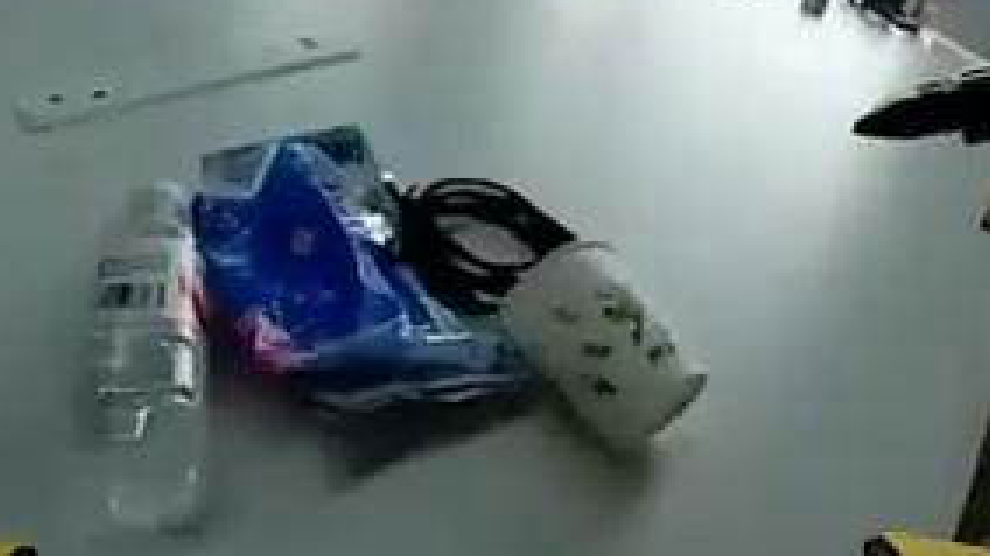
Splitting the image with a vertical line between the blue plastic packet seen at (309, 284) and the white paper cup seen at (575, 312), is the white paper cup in the right or left part? Format: JSON
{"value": "right"}

If this photo were placed immediately to the right of another photo, would the blue plastic packet seen at (309, 284) be closer to the join than to this photo's outer edge? Format: JSON
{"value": "yes"}

